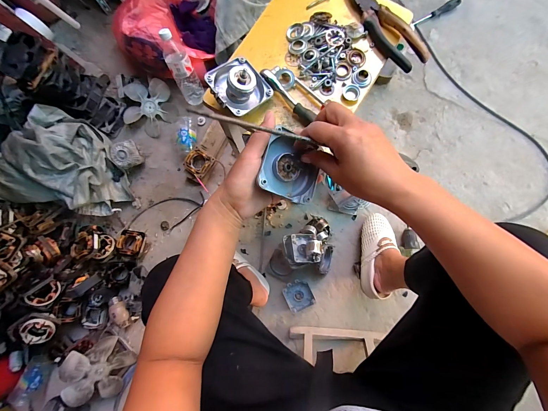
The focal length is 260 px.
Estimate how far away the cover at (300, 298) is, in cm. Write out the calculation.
Endpoints: (291, 282), (304, 309)
Real span ~ 9.4 cm
Apparent span = sqrt((304 - 291)**2 + (309 - 282)**2) = 30 px
Distance = focal length * real span / apparent span = 260 * 9.4 / 30 = 81.5 cm
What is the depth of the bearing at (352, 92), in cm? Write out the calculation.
Endpoints: (342, 93), (360, 93)
Real span ~ 3.0 cm
Apparent span = 360 - 342 = 18 px
Distance = focal length * real span / apparent span = 260 * 3.0 / 18 = 43.3 cm
